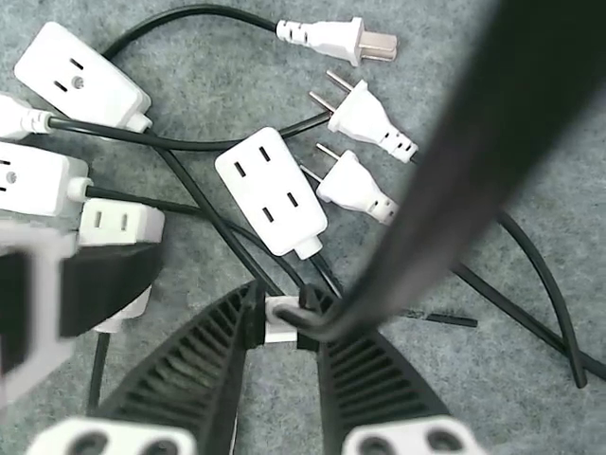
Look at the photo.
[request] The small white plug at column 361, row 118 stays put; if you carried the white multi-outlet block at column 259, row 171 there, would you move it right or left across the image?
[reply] Right.
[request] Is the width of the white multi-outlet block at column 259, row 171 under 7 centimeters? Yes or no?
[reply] Yes.
